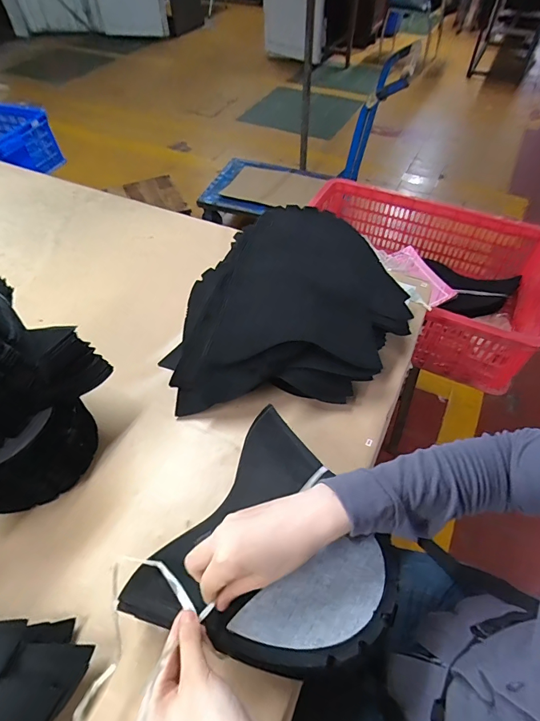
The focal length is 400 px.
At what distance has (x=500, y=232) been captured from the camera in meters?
1.024

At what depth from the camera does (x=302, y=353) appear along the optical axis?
565 millimetres

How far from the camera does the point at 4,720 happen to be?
1.171 feet

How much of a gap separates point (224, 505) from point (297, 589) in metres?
0.115

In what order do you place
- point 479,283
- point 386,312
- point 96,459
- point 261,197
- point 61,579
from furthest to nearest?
point 261,197 > point 479,283 > point 386,312 > point 96,459 > point 61,579

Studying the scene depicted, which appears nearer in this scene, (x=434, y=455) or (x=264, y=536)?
(x=264, y=536)

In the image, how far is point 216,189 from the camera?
2118mm

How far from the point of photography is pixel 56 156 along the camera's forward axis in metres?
1.490

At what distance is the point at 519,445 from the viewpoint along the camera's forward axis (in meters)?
0.392

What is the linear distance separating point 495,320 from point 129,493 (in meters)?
0.872

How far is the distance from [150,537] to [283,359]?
0.288 m

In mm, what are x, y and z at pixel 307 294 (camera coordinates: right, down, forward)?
(54, -96, 579)

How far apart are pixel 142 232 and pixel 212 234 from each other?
0.491ft

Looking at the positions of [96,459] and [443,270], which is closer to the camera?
[96,459]

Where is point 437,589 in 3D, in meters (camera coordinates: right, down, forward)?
(0.231, 0.315, 0.549)

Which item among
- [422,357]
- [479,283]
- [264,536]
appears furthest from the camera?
[479,283]

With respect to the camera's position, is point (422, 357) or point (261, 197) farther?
point (261, 197)

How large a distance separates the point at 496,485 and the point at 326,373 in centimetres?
25.5

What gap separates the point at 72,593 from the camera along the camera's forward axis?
46.3cm

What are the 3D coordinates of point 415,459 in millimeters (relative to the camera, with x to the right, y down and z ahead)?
(144, 98, 394)

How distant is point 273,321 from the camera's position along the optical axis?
559 mm

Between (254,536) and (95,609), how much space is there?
25.5 cm

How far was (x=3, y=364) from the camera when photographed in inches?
15.77
